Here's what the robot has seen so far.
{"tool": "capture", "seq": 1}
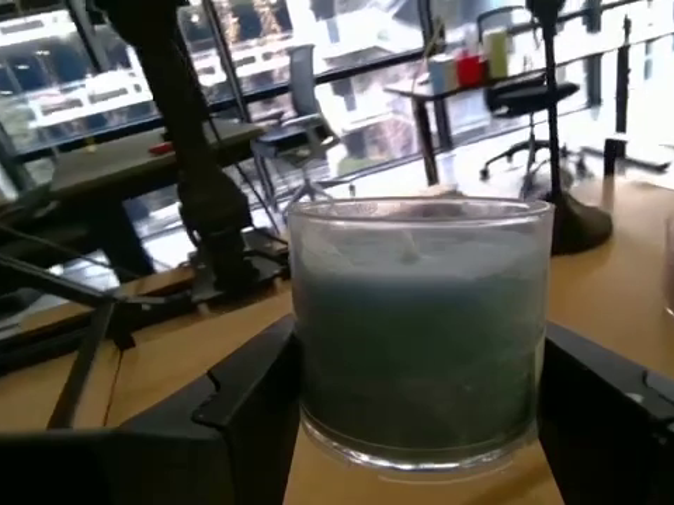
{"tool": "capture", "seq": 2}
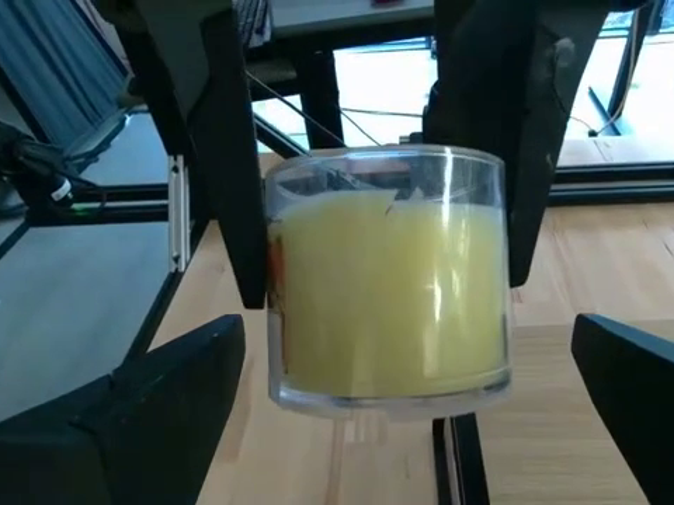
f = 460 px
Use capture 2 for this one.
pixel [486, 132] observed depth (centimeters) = 10.4
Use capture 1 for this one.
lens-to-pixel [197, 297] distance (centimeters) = 64.4
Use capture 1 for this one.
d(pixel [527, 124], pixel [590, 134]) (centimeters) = 50.1
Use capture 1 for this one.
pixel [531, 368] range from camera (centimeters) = 7.8
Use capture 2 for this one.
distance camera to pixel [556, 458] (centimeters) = 23.0
